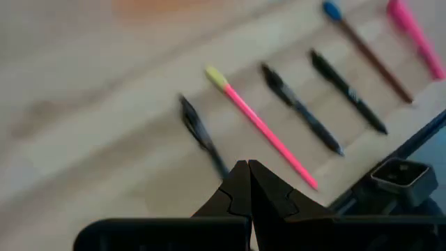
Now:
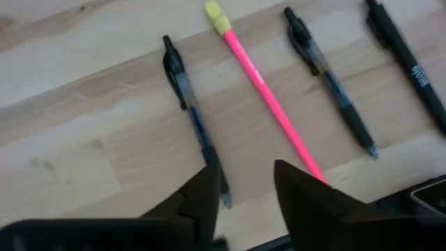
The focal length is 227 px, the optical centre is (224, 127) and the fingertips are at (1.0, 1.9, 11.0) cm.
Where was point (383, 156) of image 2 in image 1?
[347, 153]
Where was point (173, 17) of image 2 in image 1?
[182, 79]
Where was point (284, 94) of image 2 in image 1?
[272, 122]
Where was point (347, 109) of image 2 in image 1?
[316, 125]
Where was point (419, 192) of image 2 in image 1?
[375, 173]
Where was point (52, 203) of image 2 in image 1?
out of view
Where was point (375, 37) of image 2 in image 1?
[320, 74]
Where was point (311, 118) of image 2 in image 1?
[294, 136]
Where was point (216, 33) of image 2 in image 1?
[215, 86]
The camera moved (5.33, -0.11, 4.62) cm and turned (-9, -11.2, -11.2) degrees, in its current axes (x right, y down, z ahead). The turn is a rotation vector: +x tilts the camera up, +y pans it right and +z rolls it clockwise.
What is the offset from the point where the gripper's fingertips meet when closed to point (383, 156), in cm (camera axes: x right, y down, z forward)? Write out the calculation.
Same point in image 1: (347, 153)
Lens distortion: small
Corrected for the turn = (347, 153) rotated by (9, 11.2, 11.2) degrees = (404, 149)
Disparity in x = 404 − 383 = 21 px
Pixels from centre = 404 − 224 = 180 px
Depth = (focal length × move right − pixels from centre × move ahead) / disparity = (227 × 5.33 − 180 × 4.62) / 21 = (1209.91 − 831.6) / 21 = 378.31 / 21 = 18.0 cm
Right of the camera ≈ 12.8 cm
Down from the camera ≈ 2.3 cm
From the fingertips = (right, down, depth) − fingertips = (12.8, 2.3, 18.0) − (1.0, 1.9, 11.0) = (11.8, 0.4, 7.0) cm
Between the fingers? no
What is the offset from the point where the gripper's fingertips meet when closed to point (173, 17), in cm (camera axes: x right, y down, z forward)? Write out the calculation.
Same point in image 1: (182, 79)
Lens distortion: small
Corrected for the turn = (182, 79) rotated by (9, 11.2, 11.2) degrees = (240, 38)
Disparity in x = 240 − 173 = 67 px
Pixels from centre = 240 − 224 = 16 px
Depth = (focal length × move right − pixels from centre × move ahead) / disparity = (227 × 5.33 − 16 × 4.62) / 67 = (1209.91 − 73.92) / 67 = 1135.99 / 67 = 17.0 cm
Right of the camera ≈ -3.9 cm
Down from the camera ≈ -8.4 cm
From the fingertips = (right, down, depth) − fingertips = (-3.9, -8.4, 17.0) − (1.0, 1.9, 11.0) = (-4.9, -10.3, 6.0) cm
Between the fingers? no
